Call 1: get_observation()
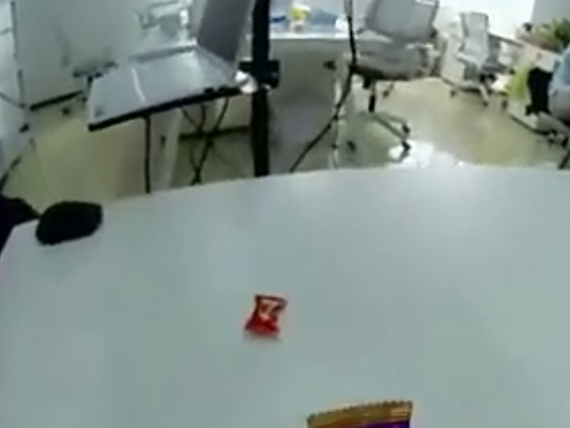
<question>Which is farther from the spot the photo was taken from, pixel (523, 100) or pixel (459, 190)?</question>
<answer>pixel (523, 100)</answer>
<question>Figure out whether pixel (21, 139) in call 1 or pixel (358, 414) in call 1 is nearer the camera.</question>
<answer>pixel (358, 414) in call 1</answer>
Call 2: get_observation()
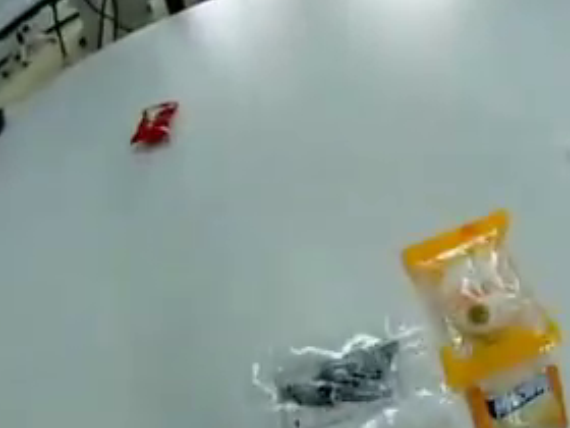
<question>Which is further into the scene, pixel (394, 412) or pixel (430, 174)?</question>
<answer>pixel (430, 174)</answer>
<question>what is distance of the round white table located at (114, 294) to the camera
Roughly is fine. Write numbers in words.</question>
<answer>twenty-three centimetres</answer>
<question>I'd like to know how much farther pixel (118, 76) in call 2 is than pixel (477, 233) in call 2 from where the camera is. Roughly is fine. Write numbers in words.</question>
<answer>twenty-four centimetres</answer>
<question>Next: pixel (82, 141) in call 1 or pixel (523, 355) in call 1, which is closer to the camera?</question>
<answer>pixel (523, 355) in call 1</answer>
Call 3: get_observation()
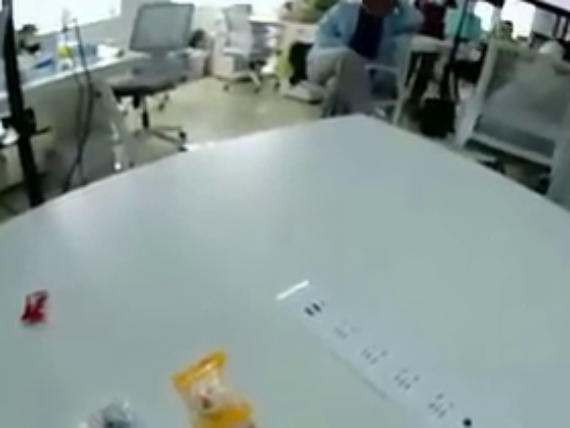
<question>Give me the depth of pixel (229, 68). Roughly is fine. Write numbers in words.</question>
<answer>four hundred fifty-three centimetres</answer>
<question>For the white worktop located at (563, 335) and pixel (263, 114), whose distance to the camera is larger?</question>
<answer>pixel (263, 114)</answer>
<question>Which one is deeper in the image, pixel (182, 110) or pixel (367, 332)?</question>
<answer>pixel (182, 110)</answer>
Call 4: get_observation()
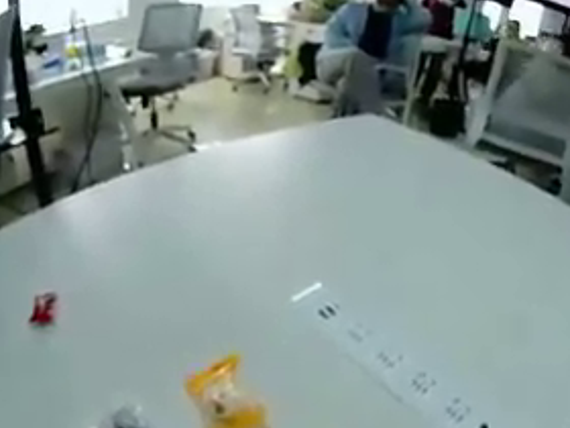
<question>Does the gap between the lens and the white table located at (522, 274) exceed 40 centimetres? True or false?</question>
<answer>true</answer>
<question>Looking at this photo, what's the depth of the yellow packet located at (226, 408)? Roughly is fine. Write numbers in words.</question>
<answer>thirty-two centimetres</answer>
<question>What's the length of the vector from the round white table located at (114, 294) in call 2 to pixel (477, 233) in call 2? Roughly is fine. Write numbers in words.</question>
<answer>nineteen centimetres</answer>
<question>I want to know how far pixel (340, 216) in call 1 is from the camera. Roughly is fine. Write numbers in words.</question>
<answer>fifty-three centimetres</answer>
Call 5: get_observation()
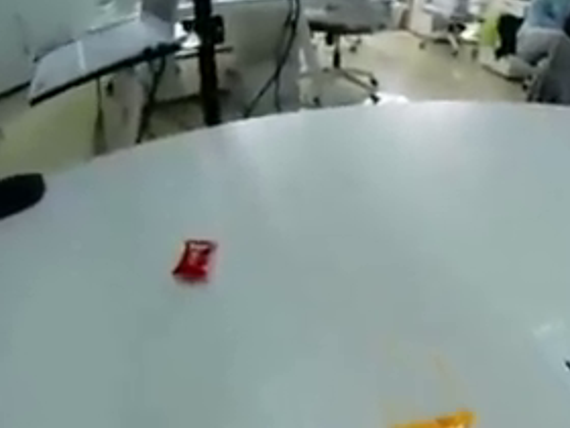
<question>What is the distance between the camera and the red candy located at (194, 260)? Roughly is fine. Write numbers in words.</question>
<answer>thirty-seven centimetres</answer>
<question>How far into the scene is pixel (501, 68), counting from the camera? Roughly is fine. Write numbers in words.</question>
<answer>three hundred thirty-three centimetres</answer>
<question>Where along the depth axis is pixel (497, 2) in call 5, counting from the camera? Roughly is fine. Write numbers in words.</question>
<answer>three hundred twelve centimetres</answer>
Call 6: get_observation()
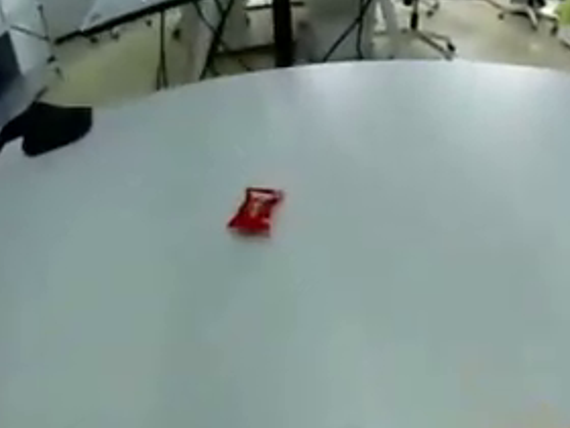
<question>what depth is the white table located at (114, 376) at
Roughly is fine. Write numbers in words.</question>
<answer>twenty-four centimetres</answer>
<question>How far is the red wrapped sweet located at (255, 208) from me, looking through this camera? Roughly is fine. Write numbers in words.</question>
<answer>thirty-two centimetres</answer>
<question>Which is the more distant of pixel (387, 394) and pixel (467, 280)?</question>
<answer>pixel (467, 280)</answer>
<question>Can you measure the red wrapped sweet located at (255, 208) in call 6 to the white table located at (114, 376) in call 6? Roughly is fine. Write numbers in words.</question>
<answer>fifteen centimetres</answer>
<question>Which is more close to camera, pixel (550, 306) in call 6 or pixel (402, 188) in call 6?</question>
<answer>pixel (550, 306) in call 6</answer>
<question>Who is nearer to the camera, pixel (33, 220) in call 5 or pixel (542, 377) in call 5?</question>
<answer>pixel (542, 377) in call 5</answer>
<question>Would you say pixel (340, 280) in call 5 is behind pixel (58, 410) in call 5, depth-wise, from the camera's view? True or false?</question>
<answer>true</answer>
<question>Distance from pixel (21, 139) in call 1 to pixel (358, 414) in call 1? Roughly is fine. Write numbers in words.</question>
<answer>three hundred sixty-two centimetres</answer>
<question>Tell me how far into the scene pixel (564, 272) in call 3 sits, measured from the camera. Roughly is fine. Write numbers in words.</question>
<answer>fifty-four centimetres</answer>
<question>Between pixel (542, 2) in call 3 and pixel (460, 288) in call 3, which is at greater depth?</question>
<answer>pixel (542, 2) in call 3</answer>
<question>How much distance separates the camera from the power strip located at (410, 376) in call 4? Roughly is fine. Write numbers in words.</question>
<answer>thirty-seven centimetres</answer>
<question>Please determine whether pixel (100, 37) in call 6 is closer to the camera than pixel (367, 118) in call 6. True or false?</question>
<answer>false</answer>
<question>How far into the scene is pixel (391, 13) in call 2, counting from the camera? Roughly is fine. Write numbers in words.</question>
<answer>forty centimetres</answer>
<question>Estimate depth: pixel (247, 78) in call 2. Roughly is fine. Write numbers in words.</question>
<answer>thirty-five centimetres</answer>
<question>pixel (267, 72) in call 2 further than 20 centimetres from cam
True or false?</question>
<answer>true</answer>
